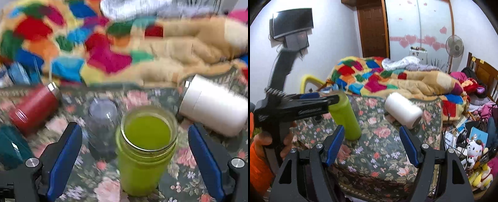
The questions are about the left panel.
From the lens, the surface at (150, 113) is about 18.2 cm away.
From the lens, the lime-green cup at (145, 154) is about 15.7 cm away.
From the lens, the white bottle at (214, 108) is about 31.0 cm away.
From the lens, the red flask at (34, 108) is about 34.3 cm away.
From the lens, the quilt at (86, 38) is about 73.8 cm away.
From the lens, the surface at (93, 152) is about 33.4 cm away.
